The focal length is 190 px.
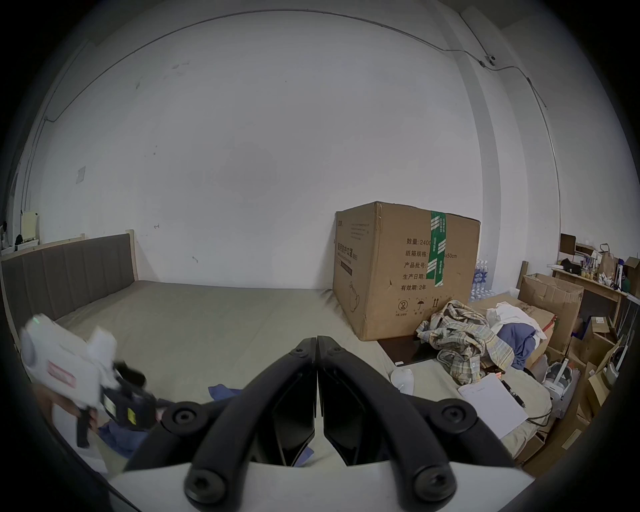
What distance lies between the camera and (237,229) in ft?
3.607

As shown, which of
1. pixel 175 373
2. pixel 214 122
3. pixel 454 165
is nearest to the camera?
pixel 175 373

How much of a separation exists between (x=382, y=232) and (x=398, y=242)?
71 mm

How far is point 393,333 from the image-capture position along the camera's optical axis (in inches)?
26.15

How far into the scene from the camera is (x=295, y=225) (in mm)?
1144

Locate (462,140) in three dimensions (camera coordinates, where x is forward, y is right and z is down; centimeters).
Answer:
(116.6, 126.9, -103.8)

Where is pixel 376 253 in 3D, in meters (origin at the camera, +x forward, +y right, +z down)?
(0.601, 0.184, -0.011)

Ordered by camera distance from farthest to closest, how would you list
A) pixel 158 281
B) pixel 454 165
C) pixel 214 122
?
1. pixel 454 165
2. pixel 158 281
3. pixel 214 122

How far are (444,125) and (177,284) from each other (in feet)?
7.966

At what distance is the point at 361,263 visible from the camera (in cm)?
70.4

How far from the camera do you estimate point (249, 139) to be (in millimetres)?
1007

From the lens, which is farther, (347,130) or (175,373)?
(347,130)

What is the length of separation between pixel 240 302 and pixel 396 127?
1539 millimetres

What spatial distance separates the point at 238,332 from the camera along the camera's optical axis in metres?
0.640

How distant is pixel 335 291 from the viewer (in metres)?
1.127

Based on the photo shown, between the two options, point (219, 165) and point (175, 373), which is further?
point (219, 165)

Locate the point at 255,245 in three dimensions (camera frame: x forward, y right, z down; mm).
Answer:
(1132, -404, -71)

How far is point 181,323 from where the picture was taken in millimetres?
618

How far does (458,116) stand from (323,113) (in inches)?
51.91

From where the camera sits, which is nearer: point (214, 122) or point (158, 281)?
point (214, 122)

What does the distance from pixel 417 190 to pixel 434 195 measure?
0.170m

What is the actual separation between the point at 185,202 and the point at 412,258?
1329 millimetres

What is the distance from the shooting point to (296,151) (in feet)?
3.481
